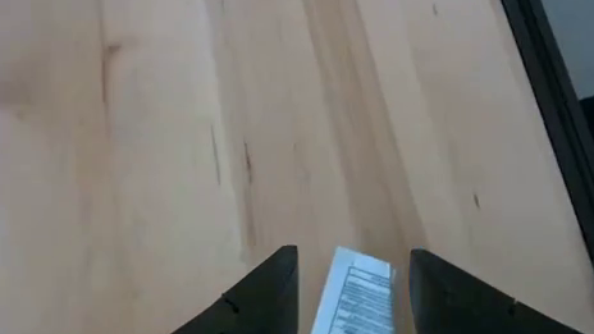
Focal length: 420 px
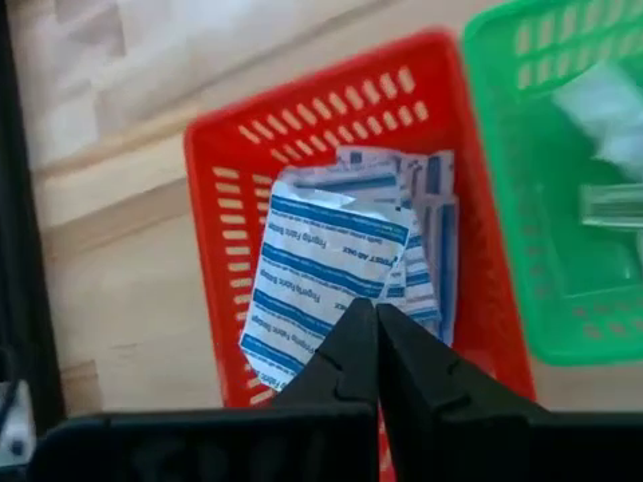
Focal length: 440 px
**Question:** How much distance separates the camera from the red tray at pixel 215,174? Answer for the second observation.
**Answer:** about 0.190 m

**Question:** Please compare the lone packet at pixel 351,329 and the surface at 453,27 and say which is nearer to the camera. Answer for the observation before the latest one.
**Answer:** the lone packet at pixel 351,329

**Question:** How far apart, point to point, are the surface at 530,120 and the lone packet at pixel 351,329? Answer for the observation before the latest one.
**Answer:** about 0.121 m

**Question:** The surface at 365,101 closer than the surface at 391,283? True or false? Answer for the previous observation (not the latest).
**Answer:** false

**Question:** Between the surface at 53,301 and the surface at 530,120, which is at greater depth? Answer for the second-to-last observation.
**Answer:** the surface at 530,120

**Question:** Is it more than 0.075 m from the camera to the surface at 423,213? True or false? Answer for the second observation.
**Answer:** true

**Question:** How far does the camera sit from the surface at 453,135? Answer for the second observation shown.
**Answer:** about 0.190 m

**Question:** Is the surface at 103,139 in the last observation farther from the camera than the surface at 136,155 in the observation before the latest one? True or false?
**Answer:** true

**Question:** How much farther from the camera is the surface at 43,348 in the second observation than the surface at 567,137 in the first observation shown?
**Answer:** 0.108 m

